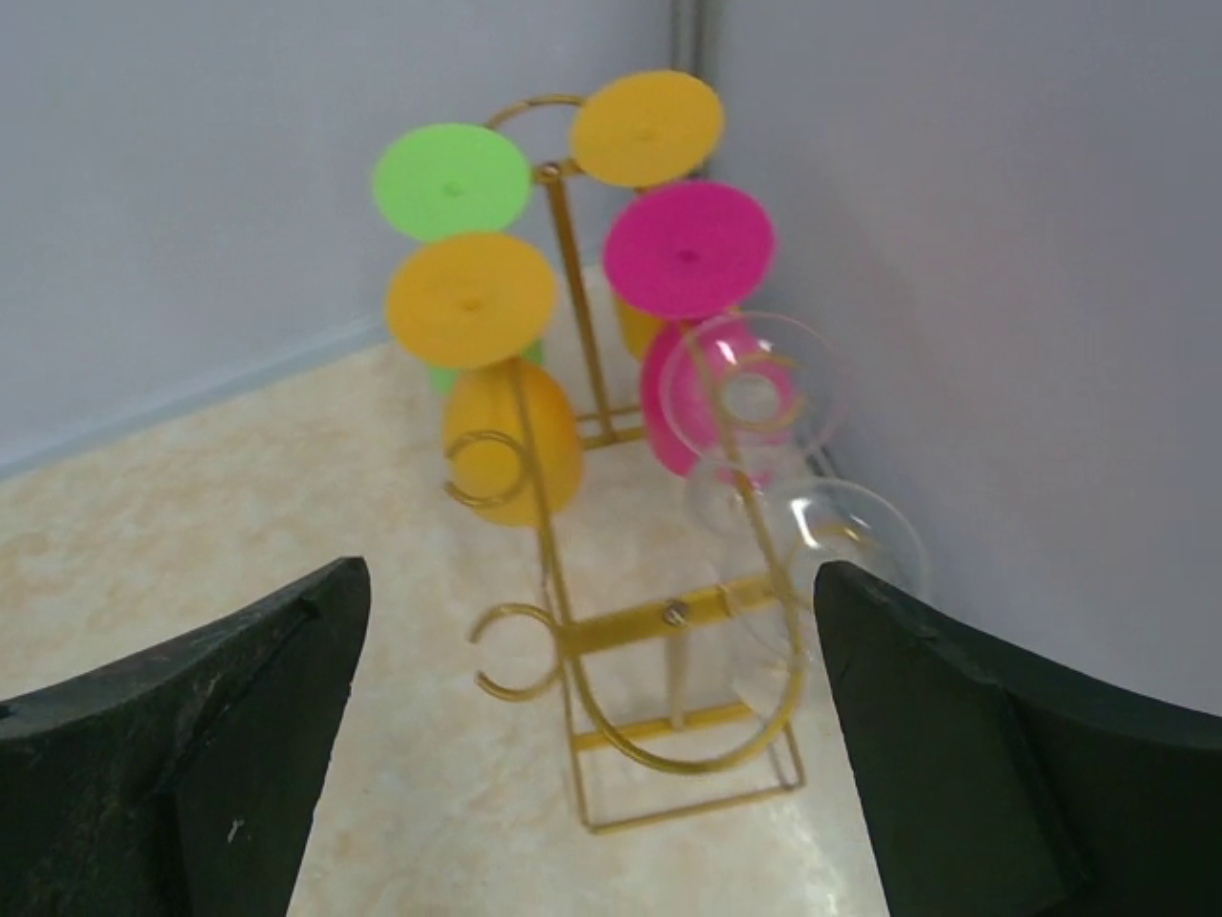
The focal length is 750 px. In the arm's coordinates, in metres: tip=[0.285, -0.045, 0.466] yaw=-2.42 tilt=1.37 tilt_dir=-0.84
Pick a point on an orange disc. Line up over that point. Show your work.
Orange disc: at (472, 297)
Going straight down, the gripper lands at: (648, 789)
Error right in the picture ≈ -0.064 m
Error up in the picture ≈ 0.168 m
Picture right, in the arm's axes = (cos(yaw), sin(yaw)) = (cos(-2.42), sin(-2.42)) = (-0.751, -0.661)
Picture up, in the arm's axes = (-sin(yaw), cos(yaw)) = (0.661, -0.751)
Move = error right · picture right + error up · picture up = -0.064 · (-0.751, -0.661) + 0.168 · (0.661, -0.751) = (0.159, -0.084) m
Target = tip + move = (0.285, -0.045) + (0.159, -0.084) = (0.444, -0.129) m
Length of the move = √(0.159² + (-0.084)²) = 0.180 m
Already lined up (within 0.02 m)? 0.180 ≥ 0.02, so no
